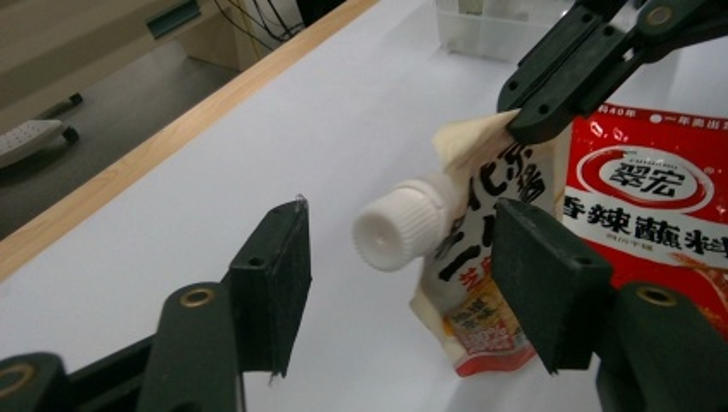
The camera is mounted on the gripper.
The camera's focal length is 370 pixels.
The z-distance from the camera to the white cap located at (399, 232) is 10 cm.
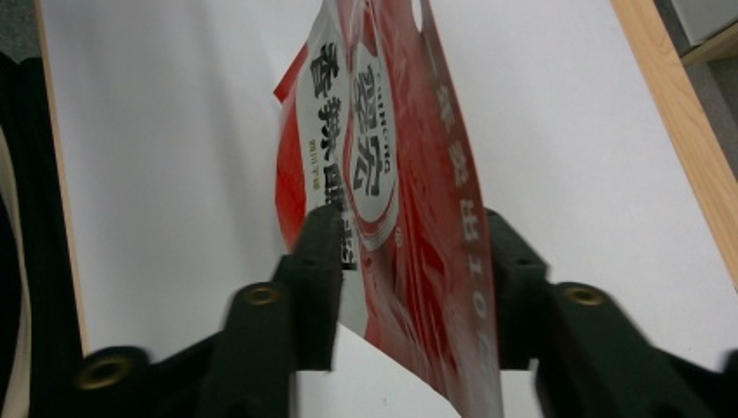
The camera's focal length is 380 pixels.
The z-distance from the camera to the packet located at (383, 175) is 12 cm.
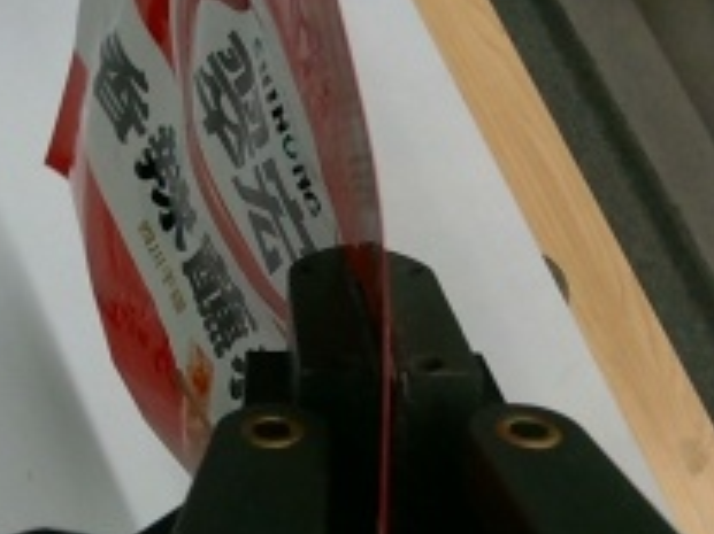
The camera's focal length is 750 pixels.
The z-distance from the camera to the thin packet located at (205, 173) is 16 cm.
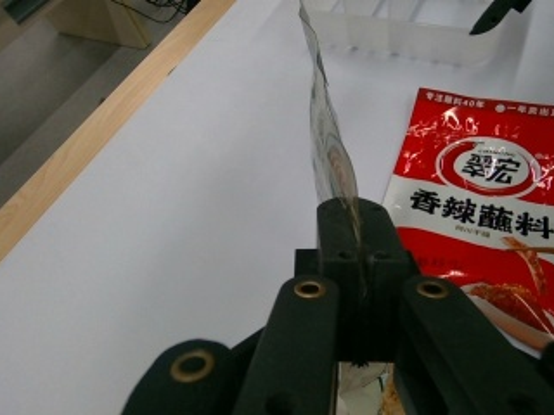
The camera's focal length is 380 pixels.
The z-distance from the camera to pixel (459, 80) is 38 cm.
